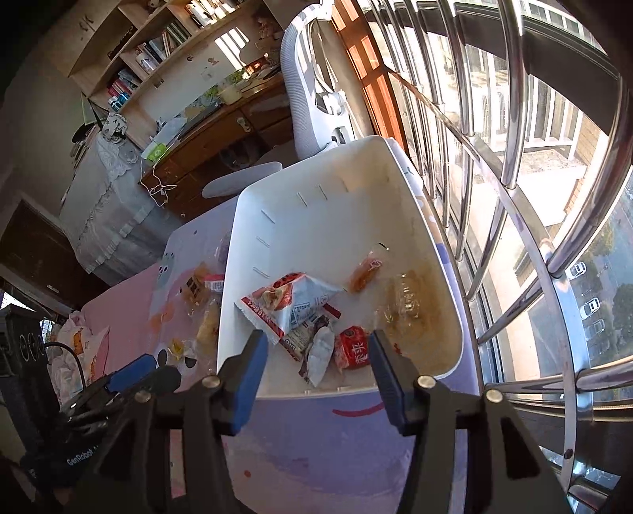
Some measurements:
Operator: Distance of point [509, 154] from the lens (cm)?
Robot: approx. 17 cm
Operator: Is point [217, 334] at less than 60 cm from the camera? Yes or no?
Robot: yes
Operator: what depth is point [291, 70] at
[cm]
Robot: approx. 34 cm
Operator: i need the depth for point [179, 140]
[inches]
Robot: approx. 40 in
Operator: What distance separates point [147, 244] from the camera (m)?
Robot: approx. 1.50 m
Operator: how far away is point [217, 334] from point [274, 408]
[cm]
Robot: approx. 13 cm
